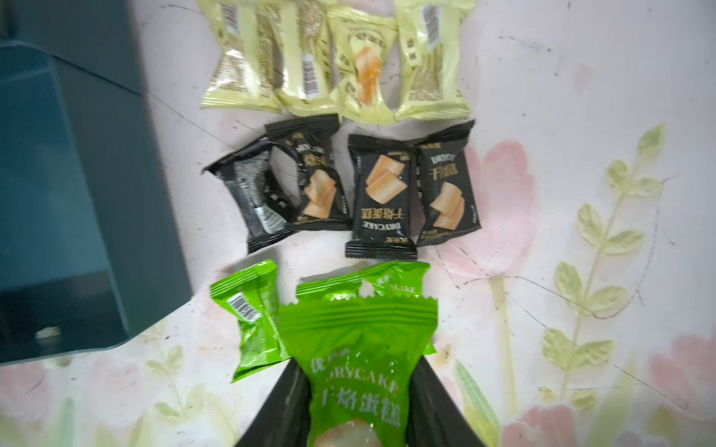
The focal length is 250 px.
Query: Find the depth of the spot at pixel 168,390.
Result: 9 inches
Query: Which is farther from the spot the photo was taken from, the spot at pixel 211,275 or the spot at pixel 285,138?
Result: The spot at pixel 211,275
Query: Camera-to-spot at pixel 479,29 range?
Result: 7 inches
Query: Estimate the camera's range to the spot at pixel 517,124.
Result: 8 inches
Query: If you measured straight from the spot at pixel 589,387 to the spot at pixel 168,390 with a ruler, what would you get?
Result: 14 inches
